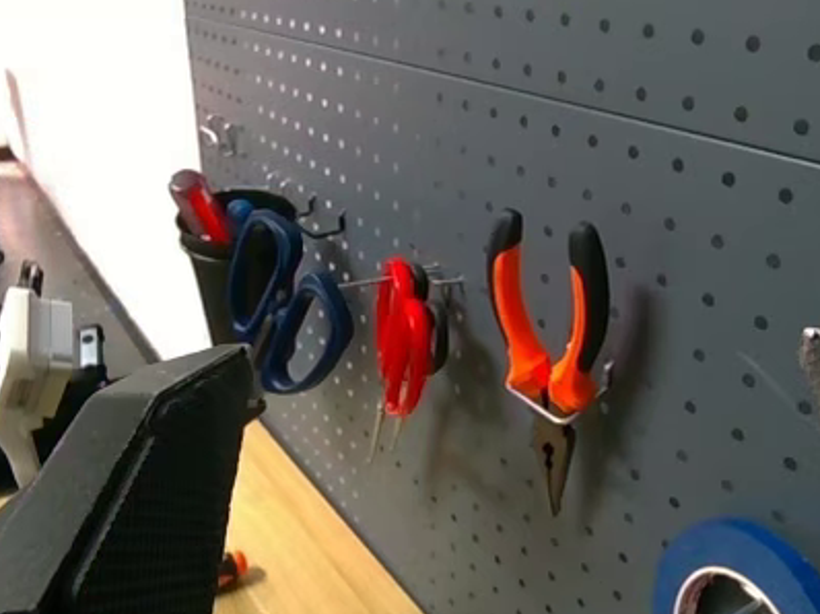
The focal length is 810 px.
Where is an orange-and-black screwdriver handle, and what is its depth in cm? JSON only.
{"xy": [571, 388], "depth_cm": 33.9}
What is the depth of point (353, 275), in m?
0.554
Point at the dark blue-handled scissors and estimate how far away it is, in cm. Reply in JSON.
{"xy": [272, 324], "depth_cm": 52.1}
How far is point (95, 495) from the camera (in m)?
0.066
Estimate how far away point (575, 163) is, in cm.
34.0
